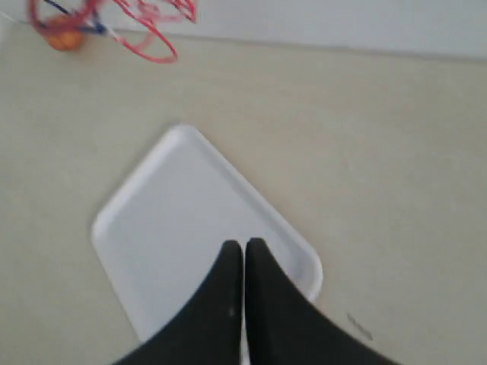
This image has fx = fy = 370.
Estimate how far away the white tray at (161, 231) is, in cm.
39.3
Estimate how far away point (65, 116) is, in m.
0.602
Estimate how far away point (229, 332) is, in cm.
6.9
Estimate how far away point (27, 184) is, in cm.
59.2
